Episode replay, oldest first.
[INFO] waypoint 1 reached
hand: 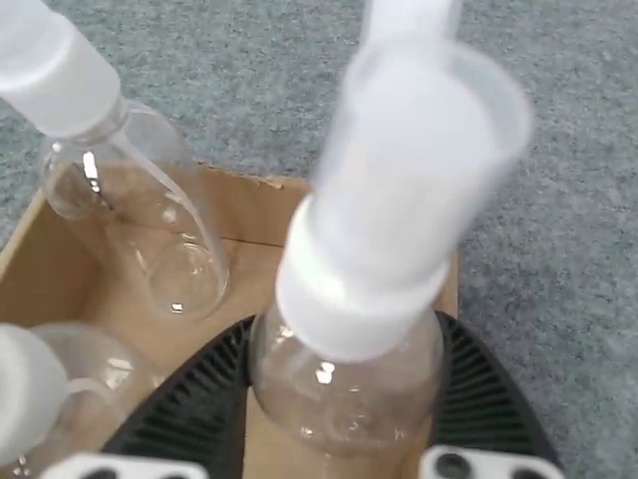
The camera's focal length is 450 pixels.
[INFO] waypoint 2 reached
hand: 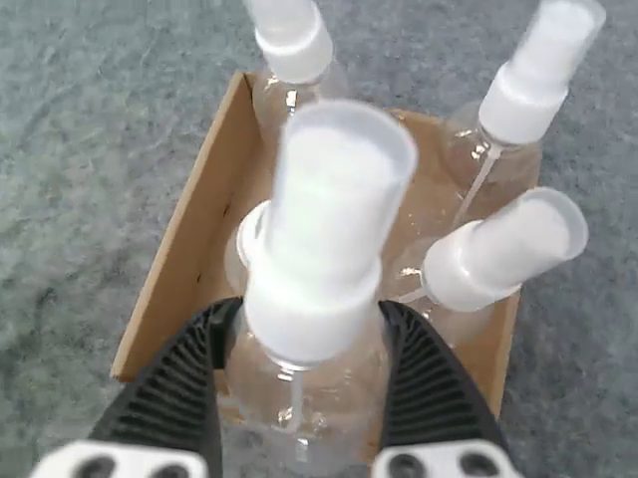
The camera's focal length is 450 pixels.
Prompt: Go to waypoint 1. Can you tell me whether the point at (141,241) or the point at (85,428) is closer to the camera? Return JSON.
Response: {"answer": "point at (85,428)"}

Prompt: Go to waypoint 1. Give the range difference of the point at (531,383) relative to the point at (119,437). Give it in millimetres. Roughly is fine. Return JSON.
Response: {"answer_mm": 118}

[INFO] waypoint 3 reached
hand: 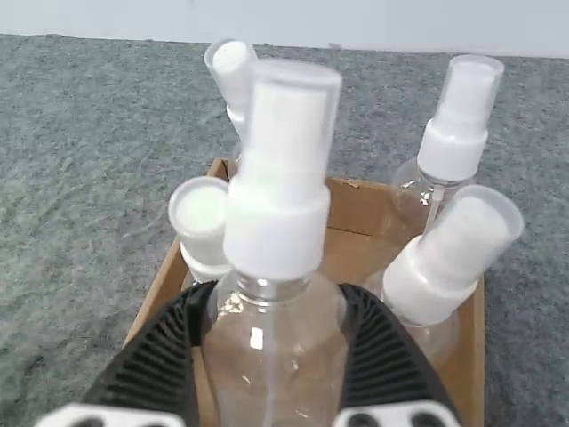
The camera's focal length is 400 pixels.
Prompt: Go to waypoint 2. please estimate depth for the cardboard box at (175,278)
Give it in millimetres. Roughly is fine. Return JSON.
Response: {"answer_mm": 212}

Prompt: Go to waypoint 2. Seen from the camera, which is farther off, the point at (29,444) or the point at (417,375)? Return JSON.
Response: {"answer": "point at (29,444)"}

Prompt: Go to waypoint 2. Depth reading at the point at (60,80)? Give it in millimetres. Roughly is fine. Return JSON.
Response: {"answer_mm": 310}

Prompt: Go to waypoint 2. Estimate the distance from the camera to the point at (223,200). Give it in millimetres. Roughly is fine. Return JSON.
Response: {"answer_mm": 249}

